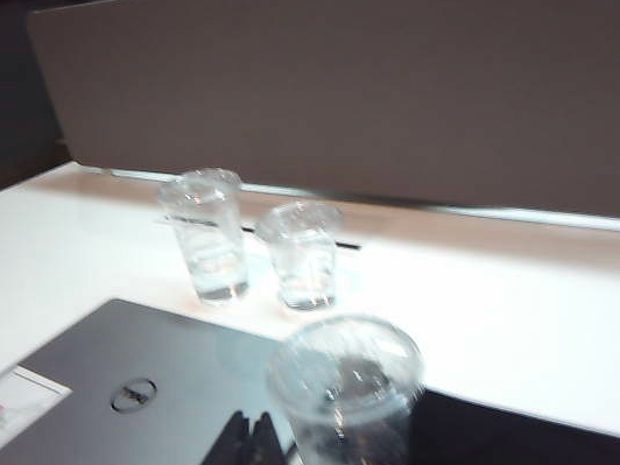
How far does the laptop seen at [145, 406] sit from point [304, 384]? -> 218 mm
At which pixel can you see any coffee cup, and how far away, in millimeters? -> [347, 411], 291 mm
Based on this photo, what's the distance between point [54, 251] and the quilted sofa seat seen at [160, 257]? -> not found
